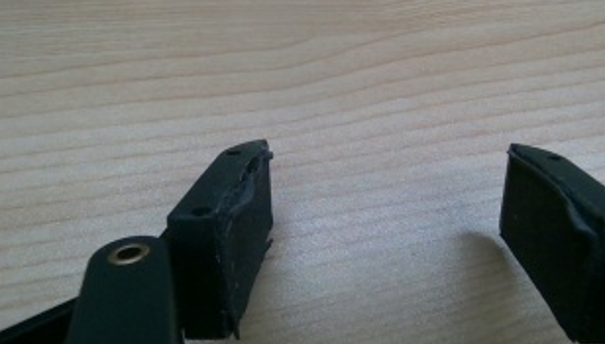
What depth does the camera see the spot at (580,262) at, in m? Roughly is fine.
0.07
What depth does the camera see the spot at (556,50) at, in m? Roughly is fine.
0.14
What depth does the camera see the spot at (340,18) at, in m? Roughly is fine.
0.15
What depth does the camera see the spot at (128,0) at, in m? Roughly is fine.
0.16
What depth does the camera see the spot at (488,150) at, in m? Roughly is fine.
0.12
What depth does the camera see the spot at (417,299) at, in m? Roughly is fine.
0.10
